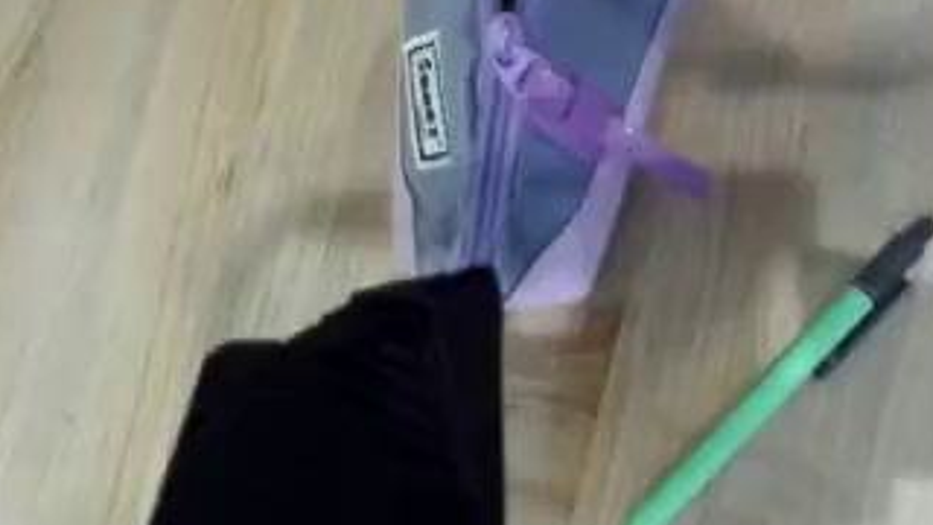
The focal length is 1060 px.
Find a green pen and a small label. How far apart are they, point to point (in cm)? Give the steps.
Green pen: pixel (812, 357), depth ~ 34.8 cm
Small label: pixel (430, 121), depth ~ 30.4 cm
Difference across the image ~ 14.3 cm
Depth difference = 34.8 - 30.4 = 4.4 cm
Distance = sqrt(difference across the image**2 + depth difference**2) = sqrt(14.3**2 + 4.4**2) = 15.0 cm
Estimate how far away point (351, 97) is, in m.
0.375
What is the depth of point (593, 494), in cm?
35.9
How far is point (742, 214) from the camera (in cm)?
36.1
